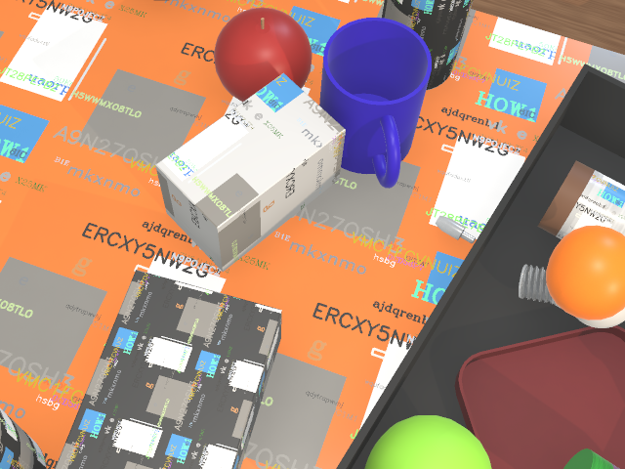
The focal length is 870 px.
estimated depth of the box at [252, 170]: 23.6 inches
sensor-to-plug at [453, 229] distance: 25.8 inches
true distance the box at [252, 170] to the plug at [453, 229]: 6.4 inches
